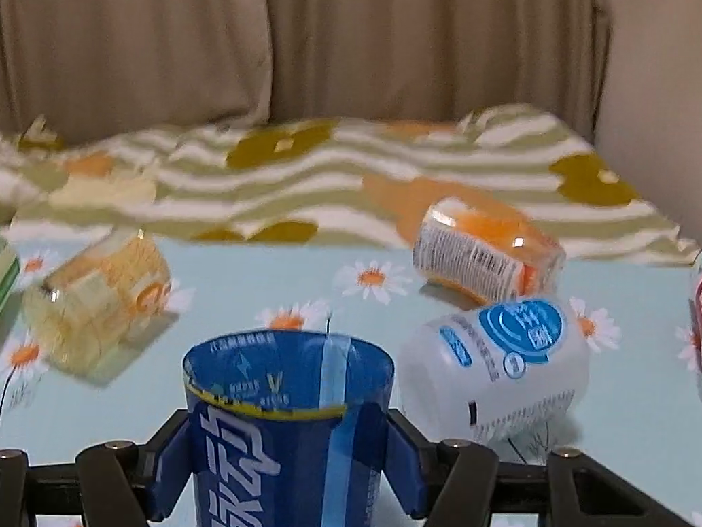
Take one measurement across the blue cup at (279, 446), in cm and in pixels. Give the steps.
Actual span ≈ 4.8 cm
Endpoints: (191, 446), (385, 446)
Span in pixels = 385 - 191 = 194 px
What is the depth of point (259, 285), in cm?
35.2
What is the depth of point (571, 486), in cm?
7.3
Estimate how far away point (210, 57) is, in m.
1.288
